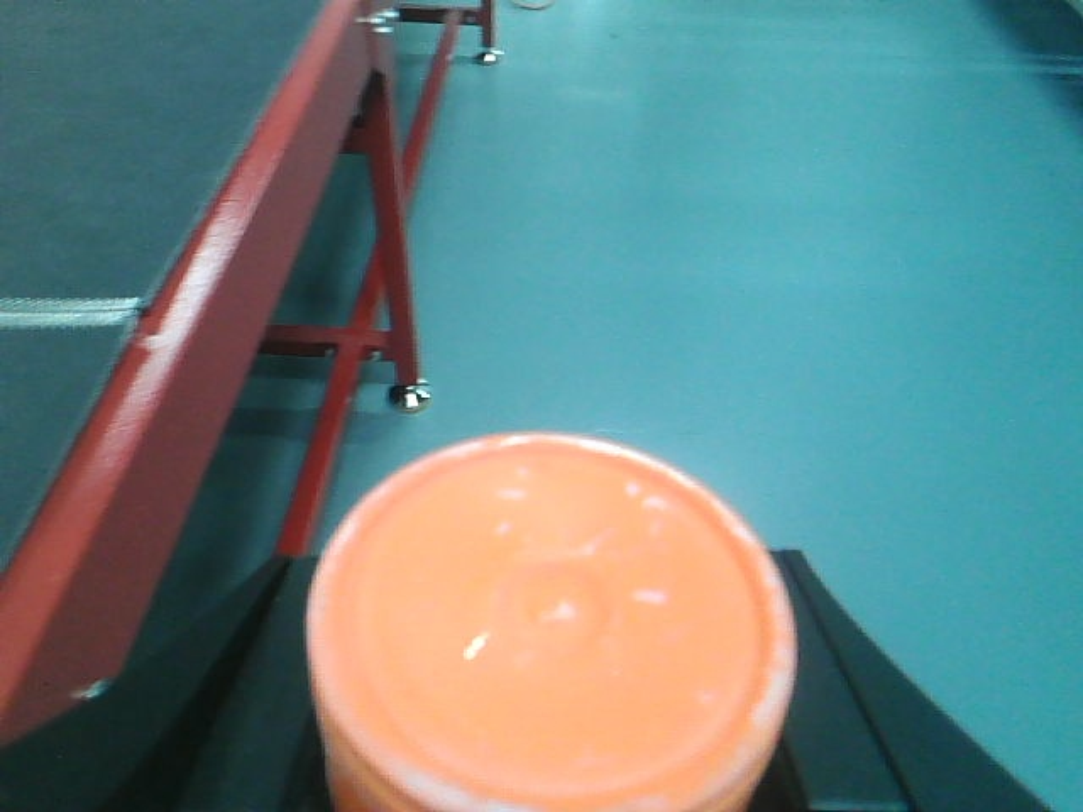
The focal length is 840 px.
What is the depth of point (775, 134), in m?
2.162
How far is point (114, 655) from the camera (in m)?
0.488
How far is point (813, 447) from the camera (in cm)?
146.8
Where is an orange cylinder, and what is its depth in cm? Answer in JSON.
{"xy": [549, 609], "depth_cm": 9.5}
